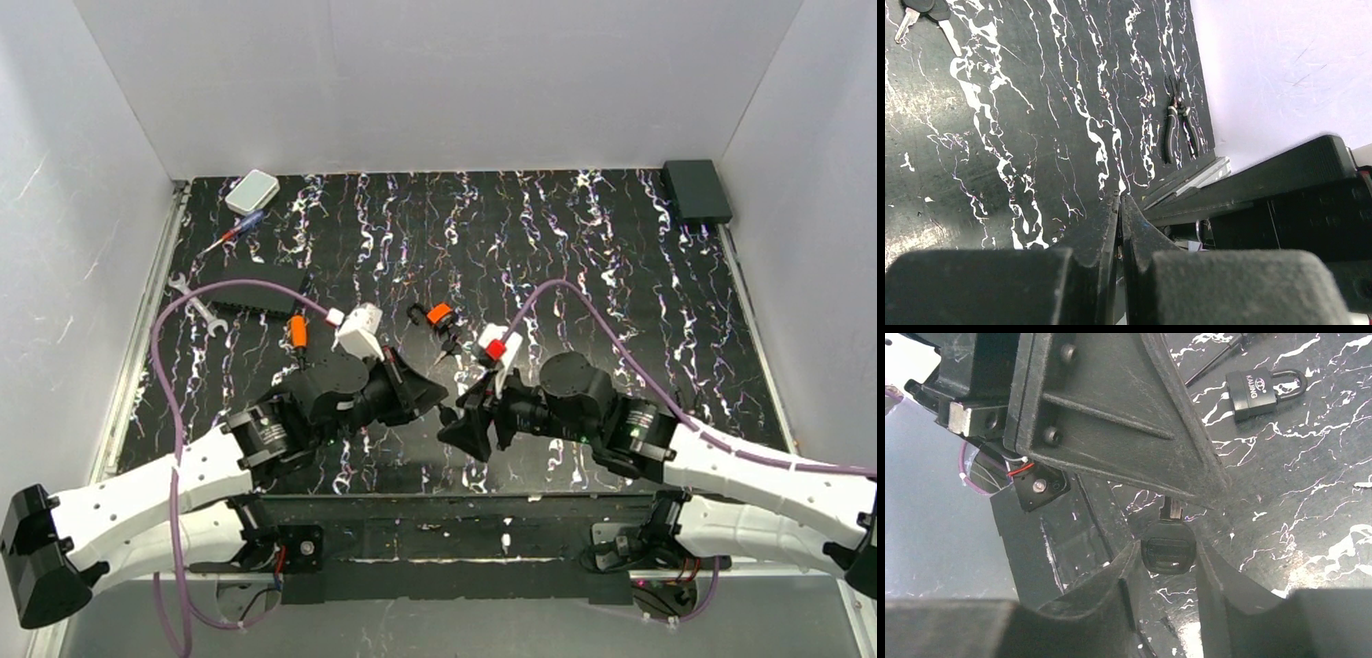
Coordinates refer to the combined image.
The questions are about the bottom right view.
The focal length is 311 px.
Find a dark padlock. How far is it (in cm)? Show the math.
Pixel: (1260, 389)
Edge pixels: (1230, 397), (1306, 380)
Span in pixels = √((1306 − 1230)² + (397 − 380)²) = 78 px
True span ≈ 8.9 cm
Distance from the camera = focal length × true span ÷ span in pixels = 311 × 8.9 ÷ 78 = 35.5 cm
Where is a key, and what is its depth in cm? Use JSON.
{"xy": [1169, 553], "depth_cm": 14.9}
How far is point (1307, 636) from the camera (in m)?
0.03
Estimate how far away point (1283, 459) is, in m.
0.34
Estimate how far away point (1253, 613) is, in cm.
4.4
